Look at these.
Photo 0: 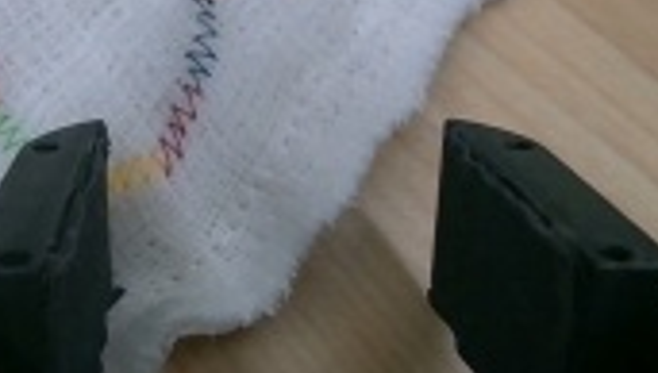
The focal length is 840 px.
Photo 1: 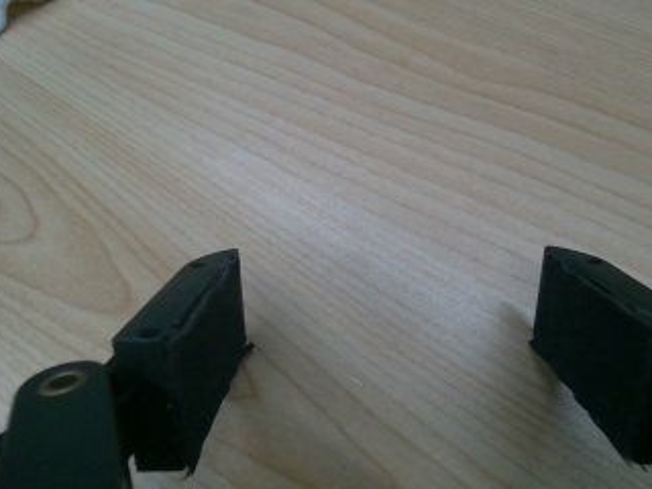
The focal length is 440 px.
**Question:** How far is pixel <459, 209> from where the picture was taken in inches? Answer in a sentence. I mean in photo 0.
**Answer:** I'd estimate 3.6 inches.

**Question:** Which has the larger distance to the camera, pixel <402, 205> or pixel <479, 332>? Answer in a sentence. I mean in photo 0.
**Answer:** It would be pixel <402, 205>.

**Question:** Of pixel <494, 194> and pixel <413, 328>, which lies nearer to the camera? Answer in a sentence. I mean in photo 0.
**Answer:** I'd say pixel <494, 194>.

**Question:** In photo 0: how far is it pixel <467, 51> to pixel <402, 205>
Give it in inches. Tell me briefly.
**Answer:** Roughly 1.2 inches in a straight line.

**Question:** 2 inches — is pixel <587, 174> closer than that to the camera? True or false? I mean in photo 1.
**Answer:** false

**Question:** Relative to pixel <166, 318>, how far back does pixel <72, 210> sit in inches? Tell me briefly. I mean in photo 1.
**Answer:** By about 2.5 inches.

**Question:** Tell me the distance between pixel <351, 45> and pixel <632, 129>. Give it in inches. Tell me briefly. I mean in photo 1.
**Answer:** Close to 3.9 inches.

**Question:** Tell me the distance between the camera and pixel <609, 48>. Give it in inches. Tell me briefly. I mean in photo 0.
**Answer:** Looks like 5.4 inches.

